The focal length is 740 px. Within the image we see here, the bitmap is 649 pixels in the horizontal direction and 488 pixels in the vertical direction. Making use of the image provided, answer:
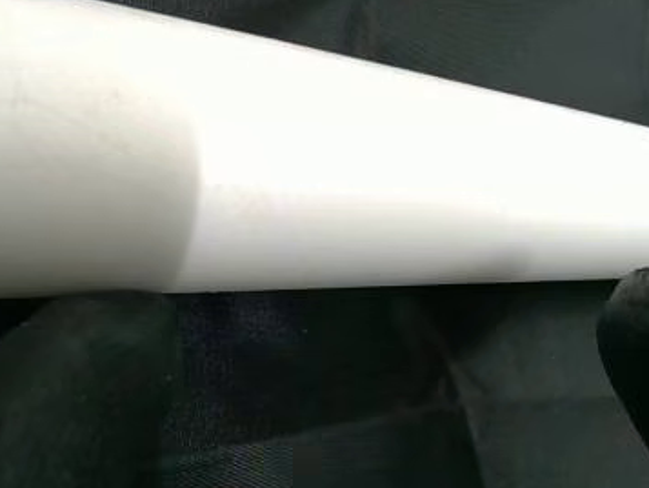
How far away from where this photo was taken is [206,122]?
89mm

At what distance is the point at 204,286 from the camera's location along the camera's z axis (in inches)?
3.87

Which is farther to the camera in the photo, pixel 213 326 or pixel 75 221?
pixel 213 326

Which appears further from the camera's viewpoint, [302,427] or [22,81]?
[302,427]

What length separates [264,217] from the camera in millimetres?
95

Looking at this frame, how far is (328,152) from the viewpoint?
9.9cm

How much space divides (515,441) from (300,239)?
66 millimetres

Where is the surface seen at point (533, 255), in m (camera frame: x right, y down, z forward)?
(0.035, 0.002, 0.124)

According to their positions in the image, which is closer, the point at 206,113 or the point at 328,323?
the point at 206,113

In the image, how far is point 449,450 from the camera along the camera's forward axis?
5.08 inches

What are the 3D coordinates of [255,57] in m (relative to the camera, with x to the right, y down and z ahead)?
(-0.009, -0.025, 0.100)

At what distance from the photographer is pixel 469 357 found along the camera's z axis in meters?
0.14

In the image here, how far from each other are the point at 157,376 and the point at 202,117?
31 millimetres

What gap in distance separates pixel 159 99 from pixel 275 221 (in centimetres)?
2.1

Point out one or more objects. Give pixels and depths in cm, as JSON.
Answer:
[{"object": "leg", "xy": [286, 183], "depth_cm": 9.5}]

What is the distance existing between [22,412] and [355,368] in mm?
70

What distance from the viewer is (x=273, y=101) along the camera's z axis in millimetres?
96

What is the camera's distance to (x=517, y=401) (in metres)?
0.14
